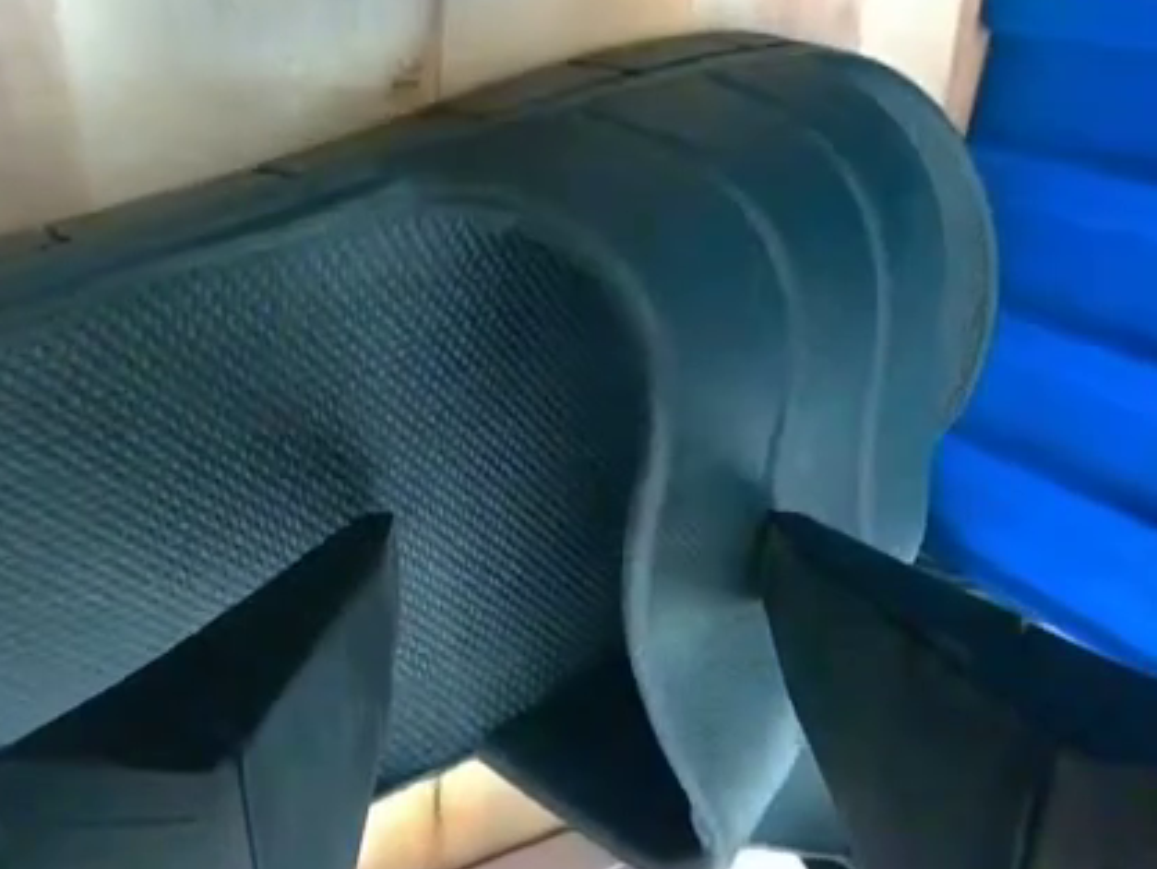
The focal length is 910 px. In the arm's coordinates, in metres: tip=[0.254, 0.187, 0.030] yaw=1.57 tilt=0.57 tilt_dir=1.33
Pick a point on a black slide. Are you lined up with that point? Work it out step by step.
Black slide: at (568, 322)
Where the gripper would land: (606, 547)
Error right in the picture ≈ 0.012 m (measured in the arm's xy plane; from this camera angle, the point appears left of the landing spot)
Error up in the picture ≈ 0.018 m
Picture right, in the arm's axes = (cos(yaw), sin(yaw)) = (cos(1.57), sin(1.57)) = (0.001, 1.000)
Picture up, in the arm's axes = (-sin(yaw), cos(yaw)) = (-1.000, 0.001)
Move = error right · picture right + error up · picture up = 0.012 · (0.001, 1.000) + 0.018 · (-1.000, 0.001) = (-0.018, 0.012) m
New position = tip + move = (0.254, 0.187) + (-0.018, 0.012) = (0.236, 0.199) m
Length of the move = √((-0.018)² + 0.012²) = 0.022 m
Lined up (within 0.02 m)? 0.022 ≥ 0.02, so no
